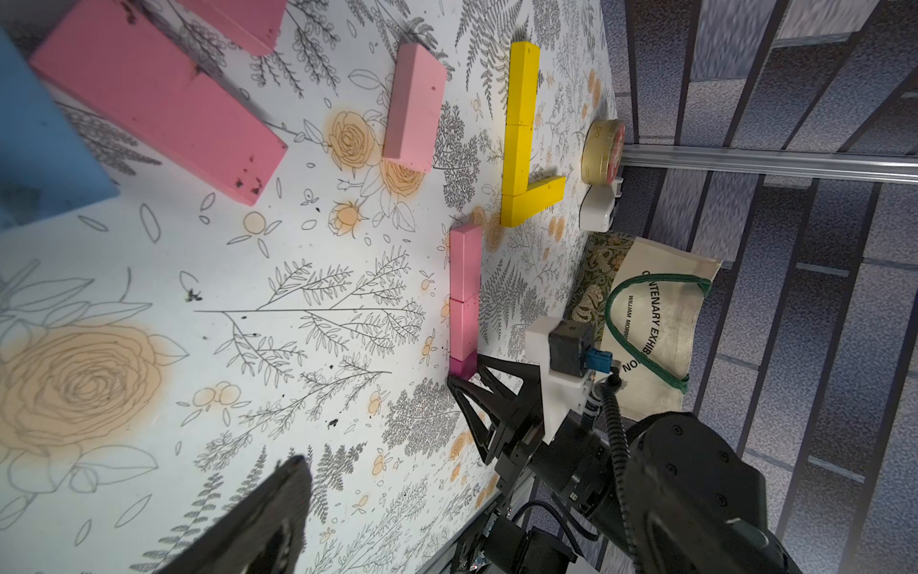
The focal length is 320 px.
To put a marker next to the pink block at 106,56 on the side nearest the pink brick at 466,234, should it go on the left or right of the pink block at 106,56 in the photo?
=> Right.
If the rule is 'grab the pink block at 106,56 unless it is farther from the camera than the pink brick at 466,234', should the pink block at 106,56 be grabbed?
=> Yes.
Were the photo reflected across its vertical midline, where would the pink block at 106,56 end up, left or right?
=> Right.
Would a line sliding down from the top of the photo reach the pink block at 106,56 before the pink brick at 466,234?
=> Yes.
